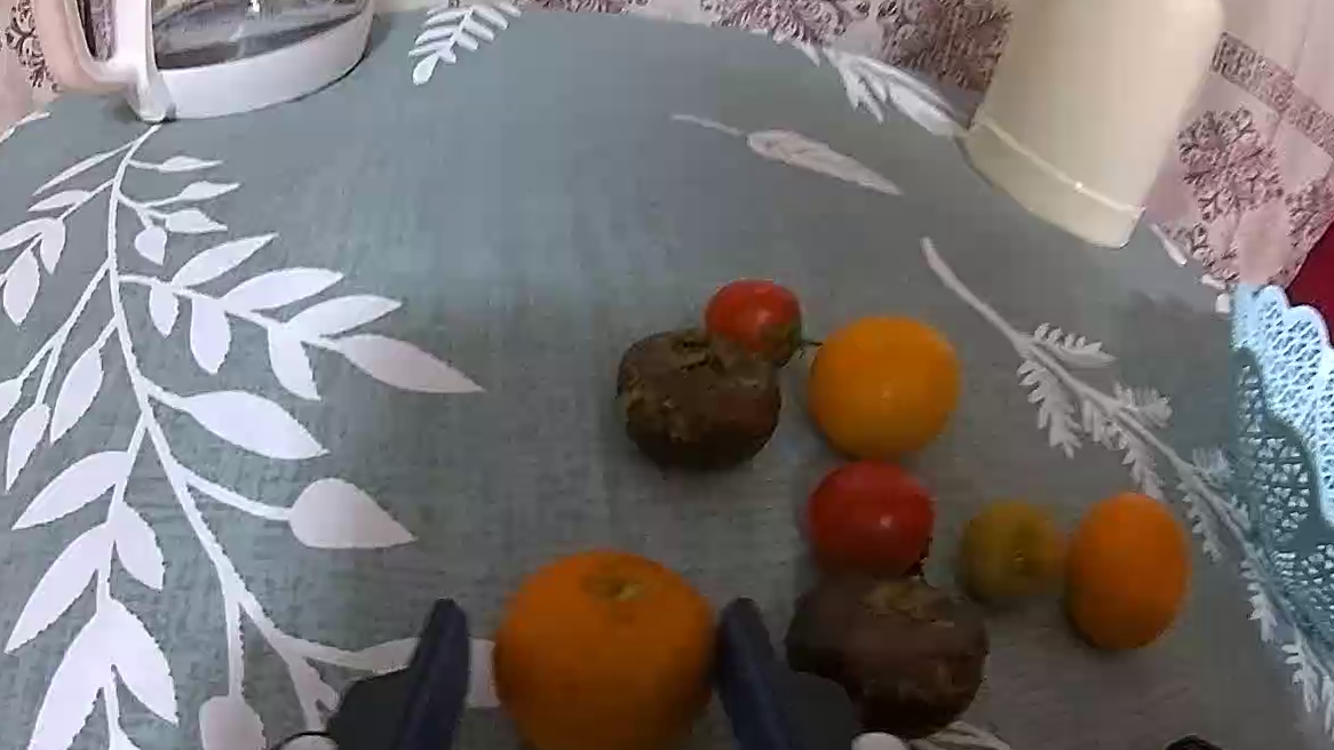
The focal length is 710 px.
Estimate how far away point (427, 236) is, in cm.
22.4
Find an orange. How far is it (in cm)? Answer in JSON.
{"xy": [604, 655], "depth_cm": 10.7}
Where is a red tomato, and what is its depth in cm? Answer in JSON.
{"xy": [870, 517], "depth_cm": 14.3}
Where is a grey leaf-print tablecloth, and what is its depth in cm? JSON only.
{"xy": [365, 244], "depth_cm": 21.9}
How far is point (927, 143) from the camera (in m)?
0.358
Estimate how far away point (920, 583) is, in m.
0.134
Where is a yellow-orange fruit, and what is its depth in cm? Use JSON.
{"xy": [882, 383], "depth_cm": 16.4}
